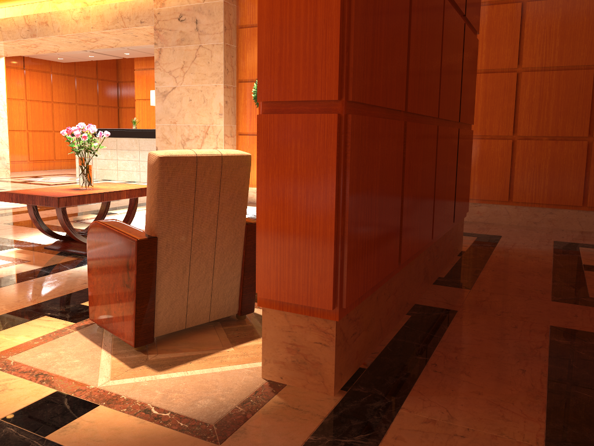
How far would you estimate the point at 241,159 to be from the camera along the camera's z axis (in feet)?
8.58

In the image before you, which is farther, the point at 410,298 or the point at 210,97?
the point at 210,97

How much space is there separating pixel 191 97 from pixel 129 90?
362 inches

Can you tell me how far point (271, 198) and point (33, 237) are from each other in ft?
13.0

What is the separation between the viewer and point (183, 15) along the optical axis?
25.7 feet

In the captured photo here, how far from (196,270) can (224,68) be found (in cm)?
558

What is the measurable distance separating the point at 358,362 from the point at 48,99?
14.2 metres

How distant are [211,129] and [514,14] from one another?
14.4 ft

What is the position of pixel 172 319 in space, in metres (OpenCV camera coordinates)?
(-0.62, 0.58, 2.55)

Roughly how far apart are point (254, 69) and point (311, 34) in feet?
19.8

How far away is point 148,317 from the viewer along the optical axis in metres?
2.42

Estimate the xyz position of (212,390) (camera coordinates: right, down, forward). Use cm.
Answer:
(-35, 77, 210)

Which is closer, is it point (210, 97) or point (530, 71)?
point (530, 71)

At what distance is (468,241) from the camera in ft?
17.3

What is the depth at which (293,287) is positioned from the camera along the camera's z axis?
206cm

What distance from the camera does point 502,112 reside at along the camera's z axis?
20.5 feet

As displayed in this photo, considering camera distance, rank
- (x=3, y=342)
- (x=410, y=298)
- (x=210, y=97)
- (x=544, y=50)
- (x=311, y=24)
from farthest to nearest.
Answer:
(x=210, y=97) → (x=544, y=50) → (x=410, y=298) → (x=3, y=342) → (x=311, y=24)

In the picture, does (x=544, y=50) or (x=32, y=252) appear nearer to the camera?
(x=32, y=252)

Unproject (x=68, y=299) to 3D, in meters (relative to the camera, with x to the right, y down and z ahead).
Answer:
(-1.43, 0.61, 3.23)

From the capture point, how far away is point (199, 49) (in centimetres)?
776

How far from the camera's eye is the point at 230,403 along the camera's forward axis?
200cm

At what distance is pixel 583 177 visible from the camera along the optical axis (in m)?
5.94

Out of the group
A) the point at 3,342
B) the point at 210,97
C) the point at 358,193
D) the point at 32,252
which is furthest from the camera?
the point at 210,97
